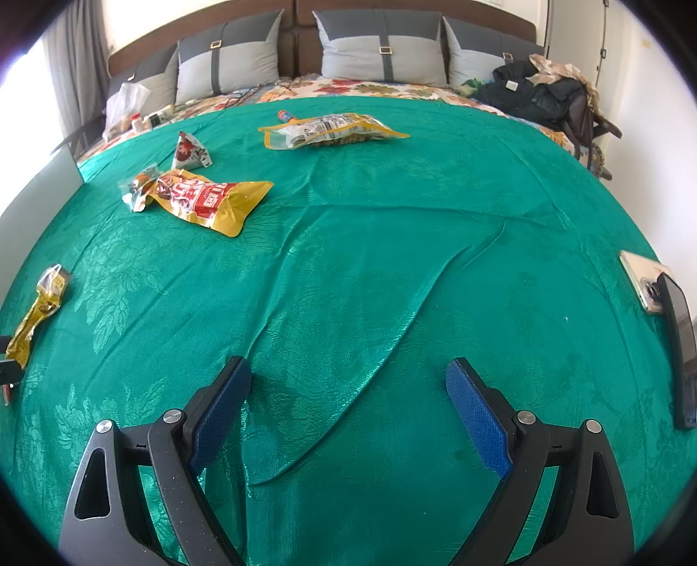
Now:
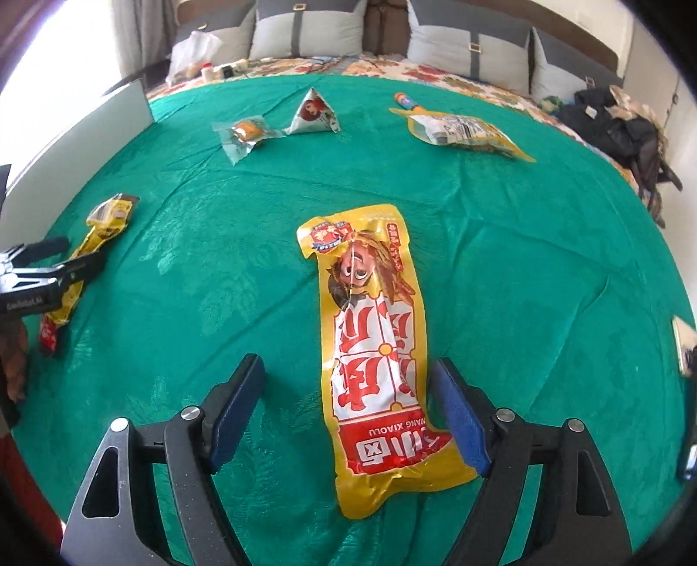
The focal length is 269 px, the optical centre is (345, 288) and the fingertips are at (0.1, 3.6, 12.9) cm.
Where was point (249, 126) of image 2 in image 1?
[144, 175]
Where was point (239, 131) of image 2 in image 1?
[135, 182]
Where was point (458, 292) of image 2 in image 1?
[279, 276]
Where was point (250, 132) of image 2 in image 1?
[141, 181]
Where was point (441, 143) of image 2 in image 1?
[297, 146]
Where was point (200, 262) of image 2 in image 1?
[97, 296]
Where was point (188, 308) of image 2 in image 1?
[88, 333]
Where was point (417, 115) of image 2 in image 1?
[286, 127]
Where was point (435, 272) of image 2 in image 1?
[260, 263]
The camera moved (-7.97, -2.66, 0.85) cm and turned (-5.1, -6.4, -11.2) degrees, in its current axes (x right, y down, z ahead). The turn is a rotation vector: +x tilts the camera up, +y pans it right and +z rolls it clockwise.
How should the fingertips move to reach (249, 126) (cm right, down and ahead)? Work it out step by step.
Match in image 1: (144, 175)
Lens distortion: too large to triangulate
Depth ≈ 22.6 cm
Right of the camera ≈ -9.7 cm
Down from the camera ≈ -16.7 cm
Offset = (right, down, depth) - fingertips = (-9.7, -16.7, 22.6) - (0.1, 3.6, 12.9) = (-9.8, -20.3, 9.7) cm
Would the fingertips close on that exact spot? no
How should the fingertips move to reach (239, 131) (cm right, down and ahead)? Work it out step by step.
Match in image 1: (135, 182)
Lens distortion: too large to triangulate
Depth ≈ 22.4 cm
Right of the camera ≈ -10.7 cm
Down from the camera ≈ -16.0 cm
Offset = (right, down, depth) - fingertips = (-10.7, -16.0, 22.4) - (0.1, 3.6, 12.9) = (-10.8, -19.6, 9.5) cm
Would the fingertips close on that exact spot? no
